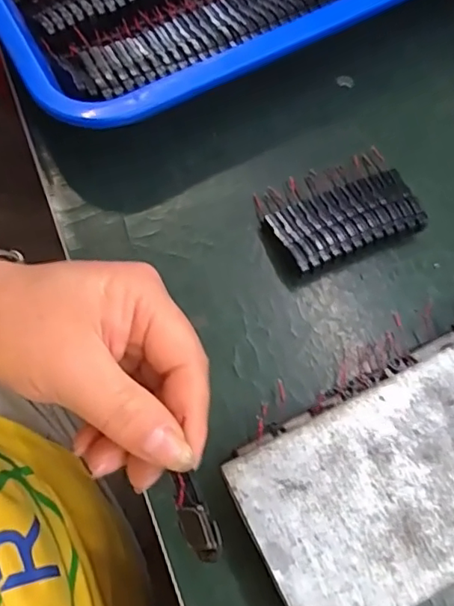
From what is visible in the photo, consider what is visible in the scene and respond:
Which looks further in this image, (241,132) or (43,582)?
(241,132)

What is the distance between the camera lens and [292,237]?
0.947 ft

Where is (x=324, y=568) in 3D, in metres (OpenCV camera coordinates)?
(0.038, 0.106, 0.228)

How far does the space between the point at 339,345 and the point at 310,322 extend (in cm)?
1.8

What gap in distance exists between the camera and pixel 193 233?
0.296 metres

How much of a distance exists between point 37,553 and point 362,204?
25.2 centimetres

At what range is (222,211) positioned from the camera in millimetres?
302

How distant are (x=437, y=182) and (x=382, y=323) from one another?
0.095m

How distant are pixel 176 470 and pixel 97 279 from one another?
7.6cm

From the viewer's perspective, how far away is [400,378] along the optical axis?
0.253 meters

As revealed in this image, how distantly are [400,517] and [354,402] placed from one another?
49mm

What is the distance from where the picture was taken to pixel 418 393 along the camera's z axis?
0.826ft

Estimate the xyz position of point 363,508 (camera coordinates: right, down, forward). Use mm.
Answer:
(56, 84, 236)

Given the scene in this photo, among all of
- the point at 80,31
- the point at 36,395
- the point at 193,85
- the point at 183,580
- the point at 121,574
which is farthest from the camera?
the point at 121,574

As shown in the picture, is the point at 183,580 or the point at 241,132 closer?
the point at 183,580

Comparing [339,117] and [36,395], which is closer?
[36,395]

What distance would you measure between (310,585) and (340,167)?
0.213m

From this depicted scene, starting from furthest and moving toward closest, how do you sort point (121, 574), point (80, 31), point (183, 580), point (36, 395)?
point (121, 574), point (80, 31), point (183, 580), point (36, 395)

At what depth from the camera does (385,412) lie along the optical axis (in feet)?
0.816

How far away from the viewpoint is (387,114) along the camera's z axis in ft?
1.102

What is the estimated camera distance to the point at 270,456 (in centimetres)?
24.0

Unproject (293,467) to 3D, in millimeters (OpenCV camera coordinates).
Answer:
(27, 69, 239)

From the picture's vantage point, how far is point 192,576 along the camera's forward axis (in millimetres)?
249
